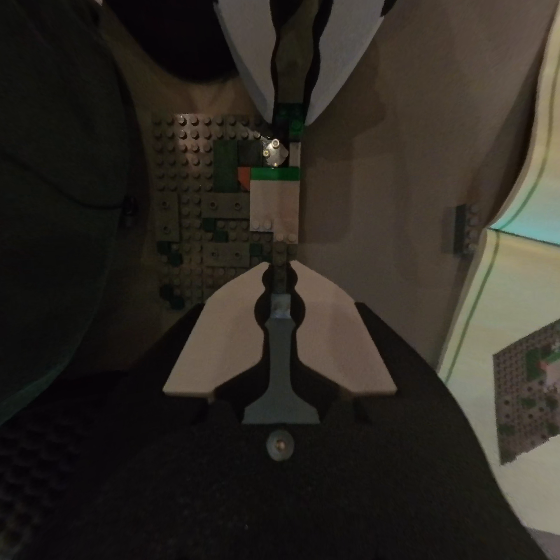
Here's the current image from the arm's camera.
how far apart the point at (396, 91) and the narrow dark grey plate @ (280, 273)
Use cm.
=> My estimate is 14.2 centimetres.
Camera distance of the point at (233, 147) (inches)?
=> Roughly 5.9 inches.
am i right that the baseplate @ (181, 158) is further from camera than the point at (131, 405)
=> Yes.
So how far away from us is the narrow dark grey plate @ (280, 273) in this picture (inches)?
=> Maybe 6.1 inches.
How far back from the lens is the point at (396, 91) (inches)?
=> The depth is 6.1 inches.
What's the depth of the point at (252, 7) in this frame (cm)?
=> I'd say 9.4 centimetres.
